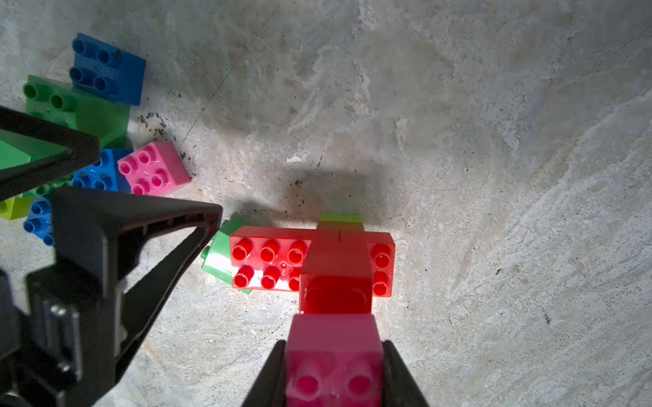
* **the spot at pixel (259, 387) z distance from camera:** 7.1 cm
* **the small red brick at pixel (336, 276) to the spot at pixel (576, 188) straight line:** 20.2 cm
* **the long red brick at pixel (269, 262) or the small red brick at pixel (336, 276) farther away:** the long red brick
* **the pink lego brick at pixel (334, 378) vs the spot at pixel (625, 104) nearer camera:** the pink lego brick at pixel (334, 378)
* **camera range to the spot at pixel (117, 4):** 17.8 cm
